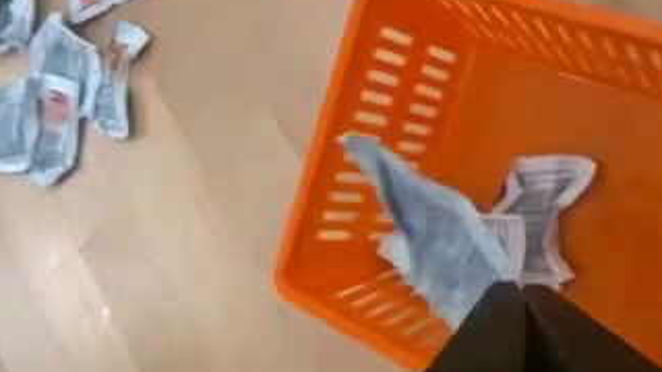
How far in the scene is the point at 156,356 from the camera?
13.63 inches

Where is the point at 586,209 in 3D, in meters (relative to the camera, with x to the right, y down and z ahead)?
(0.088, 0.008, 0.221)

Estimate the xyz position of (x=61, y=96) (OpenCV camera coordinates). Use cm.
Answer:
(-13.7, -4.6, 38.4)

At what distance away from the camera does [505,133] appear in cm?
24.0

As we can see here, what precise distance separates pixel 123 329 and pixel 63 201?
3.10 inches

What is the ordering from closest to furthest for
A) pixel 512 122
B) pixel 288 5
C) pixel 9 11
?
pixel 512 122 → pixel 288 5 → pixel 9 11

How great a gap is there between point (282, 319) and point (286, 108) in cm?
9.3

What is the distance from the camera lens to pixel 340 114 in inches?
8.74

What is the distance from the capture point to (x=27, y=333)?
0.401 meters

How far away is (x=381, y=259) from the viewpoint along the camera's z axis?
9.78 inches

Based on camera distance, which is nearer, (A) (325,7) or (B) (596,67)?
(B) (596,67)

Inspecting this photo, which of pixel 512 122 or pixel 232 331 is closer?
pixel 512 122

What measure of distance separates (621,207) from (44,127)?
30.7 centimetres

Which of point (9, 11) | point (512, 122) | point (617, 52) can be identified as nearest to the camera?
point (617, 52)

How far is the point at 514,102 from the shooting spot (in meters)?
0.239

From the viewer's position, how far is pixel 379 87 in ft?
0.750

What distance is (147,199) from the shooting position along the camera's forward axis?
0.354 metres

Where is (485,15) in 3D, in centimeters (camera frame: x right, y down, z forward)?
(5.0, -5.5, 21.1)

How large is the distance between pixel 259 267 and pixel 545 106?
0.496 ft

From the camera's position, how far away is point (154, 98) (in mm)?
351

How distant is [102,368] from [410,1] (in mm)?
254

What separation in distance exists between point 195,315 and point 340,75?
6.53 inches

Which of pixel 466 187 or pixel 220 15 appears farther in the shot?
pixel 220 15
